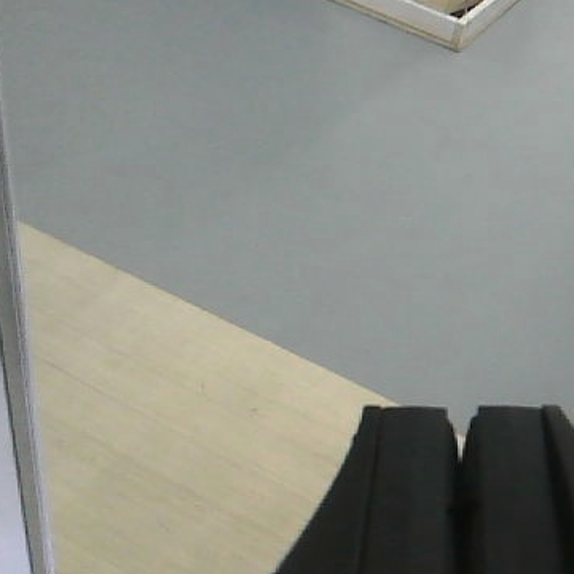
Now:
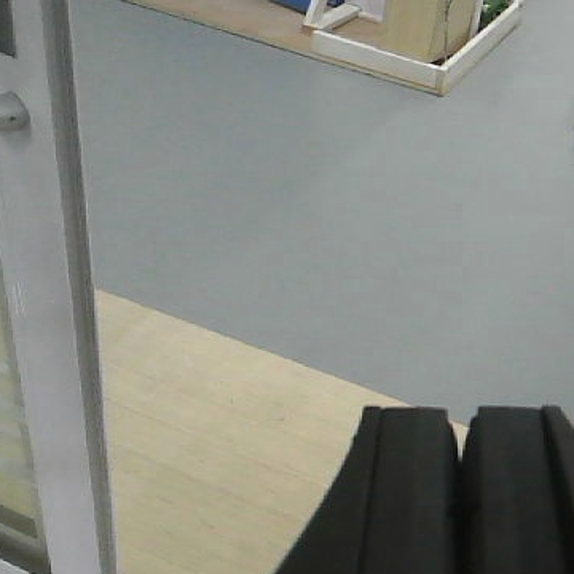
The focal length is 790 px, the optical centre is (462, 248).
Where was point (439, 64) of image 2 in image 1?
[458, 16]
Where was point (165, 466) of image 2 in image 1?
[123, 455]
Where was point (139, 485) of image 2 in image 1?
[93, 475]
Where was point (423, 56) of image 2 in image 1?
[442, 6]
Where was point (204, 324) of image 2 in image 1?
[181, 293]
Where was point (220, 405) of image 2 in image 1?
[190, 389]
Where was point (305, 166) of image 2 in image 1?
[305, 120]
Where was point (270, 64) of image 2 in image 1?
[278, 1]
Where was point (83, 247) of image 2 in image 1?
[9, 264]
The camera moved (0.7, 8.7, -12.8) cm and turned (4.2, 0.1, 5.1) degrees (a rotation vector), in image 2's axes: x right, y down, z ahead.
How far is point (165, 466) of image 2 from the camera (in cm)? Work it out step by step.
In image 1: (123, 455)
Lens distortion: small
With the camera's turn undone = (123, 455) rotated by (-4.2, -0.1, -5.1) degrees = (136, 549)
Disparity in y = 549 − 466 = 83 px
Pixels from centre = 549 − 248 = 301 px
Depth = (focal length × move down − pixels from centre × move ahead) ÷ disparity = (790 × 8.7 − 301 × (-12.8)) ÷ 83 = (6873 − (-3852.8)) ÷ 83 = 10725.8 ÷ 83 = 129.2 cm
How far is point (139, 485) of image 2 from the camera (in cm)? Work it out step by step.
In image 1: (93, 475)
Lens distortion: small
With the camera's turn undone = (93, 475) rotated by (-4.2, -0.1, -5.1) degrees = (107, 573)
Disparity in y = 573 − 485 = 88 px
Pixels from centre = 573 − 248 = 325 px
Depth = (focal length × move down − pixels from centre × move ahead) ÷ disparity = (790 × 8.7 − 325 × (-12.8)) ÷ 88 = (6873 − (-4160)) ÷ 88 = 11033 ÷ 88 = 125.4 cm
